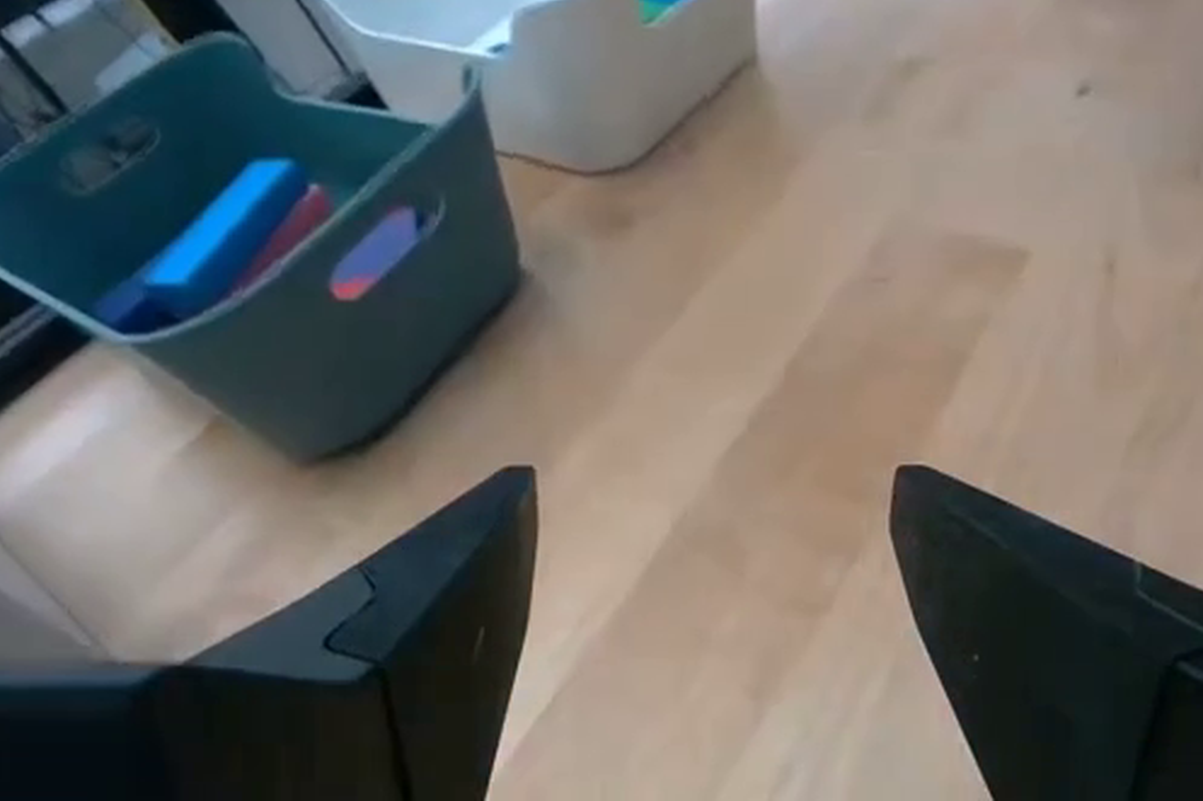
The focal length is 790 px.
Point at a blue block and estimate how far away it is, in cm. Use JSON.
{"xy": [197, 269], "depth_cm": 28.6}
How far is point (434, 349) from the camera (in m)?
0.272
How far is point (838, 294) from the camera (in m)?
0.262
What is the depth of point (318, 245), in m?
0.214
